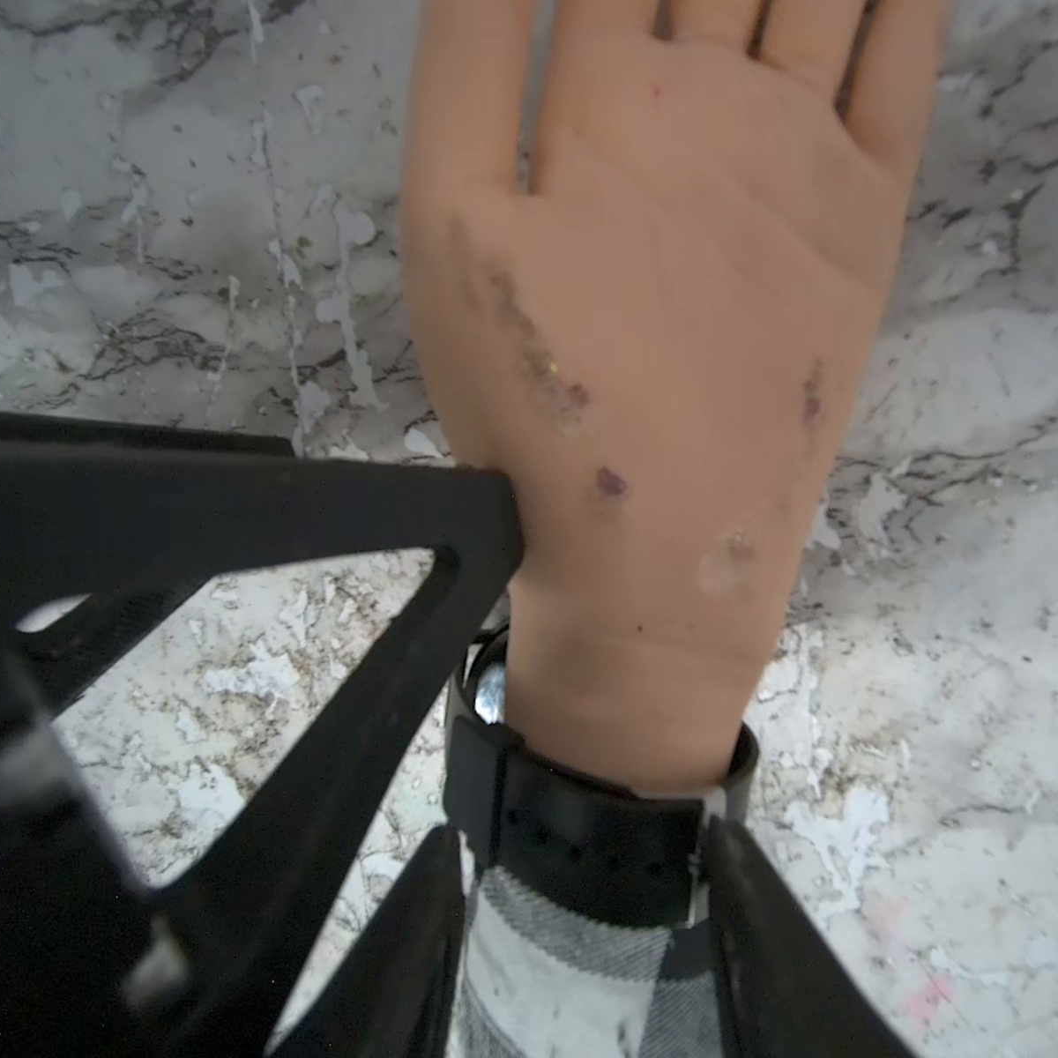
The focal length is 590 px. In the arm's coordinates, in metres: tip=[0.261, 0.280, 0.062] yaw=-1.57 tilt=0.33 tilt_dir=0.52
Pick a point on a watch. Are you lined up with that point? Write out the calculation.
Watch: at (603, 846)
Going straight down, the gripper lands at: (577, 842)
Gap right in the picture: about 0.004 m
Gap up in the picture: about 0.000 m
Picture right, in the arm's axes = (cos(yaw), sin(yaw)) = (cos(-1.57), sin(-1.57)) = (0.001, -1.000)
Picture up, in the arm's axes = (-sin(yaw), cos(yaw)) = (1.000, 0.001)
Move = gap right * picture right + gap up * picture up = 0.004 * (0.001, -1.000) + 0.000 * (1.000, 0.001) = (0.000, -0.004) m
Target = tip + move = (0.261, 0.280) + (0.000, -0.004) = (0.261, 0.276) m
Length of the move = sqrt(0.000^2 + (-0.004)^2) = 0.004 m
Lined up (within 0.02 m)? 0.004 < 0.02, so yes
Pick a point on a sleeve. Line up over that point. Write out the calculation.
Sleeve: at (574, 986)
Going straight down, the gripper lands at: (577, 842)
Gap right in the picture: about 0.000 m
Gap up in the picture: about -0.025 m
Picture right, in the arm's axes = (cos(yaw), sin(yaw)) = (cos(-1.57), sin(-1.57)) = (0.001, -1.000)
Picture up, in the arm's axes = (-sin(yaw), cos(yaw)) = (1.000, 0.001)
Move = gap right * picture right + gap up * picture up = 0.000 * (0.001, -1.000) + (-0.025) * (1.000, 0.001) = (-0.025, 0.000) m
Target = tip + move = (0.261, 0.280) + (-0.025, 0.000) = (0.236, 0.280) m
Length of the move = sqrt((-0.025)^2 + 0.000^2) = 0.025 m
Already lined up (within 0.02 m)? 0.025 >= 0.02, so no
